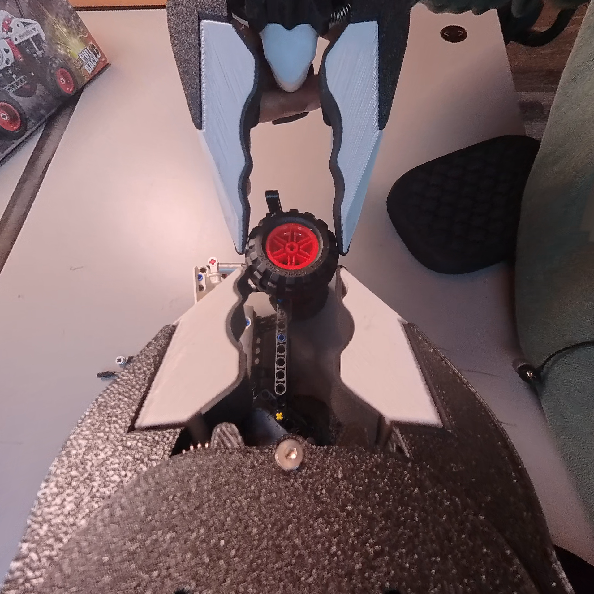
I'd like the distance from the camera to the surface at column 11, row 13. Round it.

About 11 inches.

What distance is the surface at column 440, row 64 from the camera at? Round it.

About 13 inches.

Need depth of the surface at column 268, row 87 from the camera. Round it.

About 6 inches.

